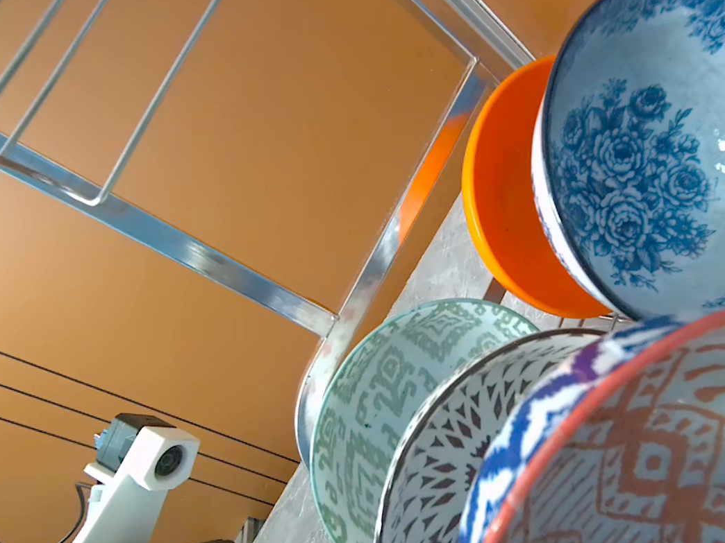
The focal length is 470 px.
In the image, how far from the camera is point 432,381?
0.778ft

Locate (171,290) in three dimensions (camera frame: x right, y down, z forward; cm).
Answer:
(-22.8, 2.5, 65.1)

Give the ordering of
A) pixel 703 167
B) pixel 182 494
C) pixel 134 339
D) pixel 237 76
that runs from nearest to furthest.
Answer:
pixel 703 167 < pixel 237 76 < pixel 134 339 < pixel 182 494

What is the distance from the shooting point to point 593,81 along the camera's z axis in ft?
0.568

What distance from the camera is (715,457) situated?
105 mm

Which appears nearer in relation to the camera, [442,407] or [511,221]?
[442,407]

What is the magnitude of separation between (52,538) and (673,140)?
0.830 metres

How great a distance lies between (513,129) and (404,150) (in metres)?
0.459

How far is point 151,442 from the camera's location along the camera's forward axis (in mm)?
317

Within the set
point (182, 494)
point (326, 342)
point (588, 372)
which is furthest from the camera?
point (182, 494)

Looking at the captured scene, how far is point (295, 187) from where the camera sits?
64.7cm

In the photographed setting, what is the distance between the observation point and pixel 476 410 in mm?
138

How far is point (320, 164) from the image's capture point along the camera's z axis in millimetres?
645

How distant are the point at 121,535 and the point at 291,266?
384 millimetres

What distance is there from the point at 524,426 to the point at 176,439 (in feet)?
0.969

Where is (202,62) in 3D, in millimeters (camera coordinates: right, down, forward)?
(-173, -223, 606)

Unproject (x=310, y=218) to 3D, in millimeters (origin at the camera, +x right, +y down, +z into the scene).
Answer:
(-61, -65, 657)

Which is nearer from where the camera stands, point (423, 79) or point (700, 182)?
point (700, 182)

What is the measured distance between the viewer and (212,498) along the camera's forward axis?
2.362 feet

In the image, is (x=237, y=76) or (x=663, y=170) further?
(x=237, y=76)

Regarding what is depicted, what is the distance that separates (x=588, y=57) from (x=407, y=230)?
116mm

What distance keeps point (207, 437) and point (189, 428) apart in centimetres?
2.7

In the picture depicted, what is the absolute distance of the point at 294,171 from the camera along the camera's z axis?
2.108 feet
